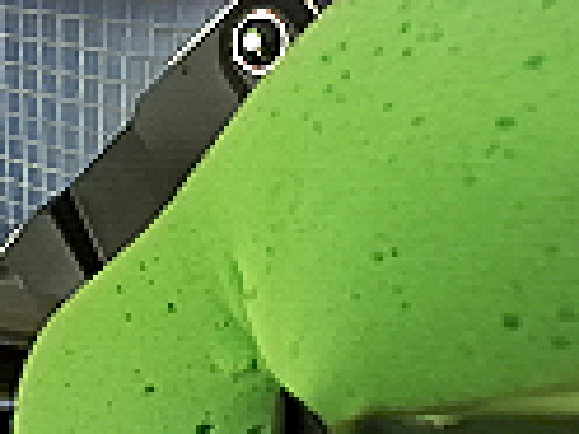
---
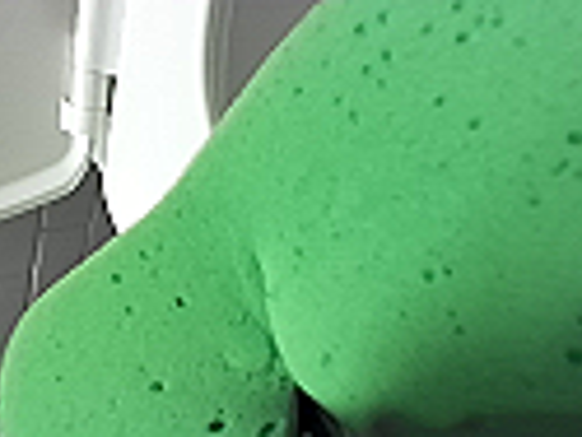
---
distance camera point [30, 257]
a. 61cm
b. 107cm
a
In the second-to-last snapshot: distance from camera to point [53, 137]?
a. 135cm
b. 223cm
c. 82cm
c
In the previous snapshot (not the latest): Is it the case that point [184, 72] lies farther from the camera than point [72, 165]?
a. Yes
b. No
b
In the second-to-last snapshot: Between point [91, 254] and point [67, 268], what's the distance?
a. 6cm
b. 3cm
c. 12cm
b
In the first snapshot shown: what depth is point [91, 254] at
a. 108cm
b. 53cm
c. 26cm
b
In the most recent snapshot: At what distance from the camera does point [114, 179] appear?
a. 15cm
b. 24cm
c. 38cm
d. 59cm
b
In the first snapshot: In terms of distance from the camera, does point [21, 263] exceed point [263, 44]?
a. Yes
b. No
a
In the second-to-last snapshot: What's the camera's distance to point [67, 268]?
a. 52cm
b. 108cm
a
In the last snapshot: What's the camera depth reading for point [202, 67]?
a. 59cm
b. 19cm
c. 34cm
b
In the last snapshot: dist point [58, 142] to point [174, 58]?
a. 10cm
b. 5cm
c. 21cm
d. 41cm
a
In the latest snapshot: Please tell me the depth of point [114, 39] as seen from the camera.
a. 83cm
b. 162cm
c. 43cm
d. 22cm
d
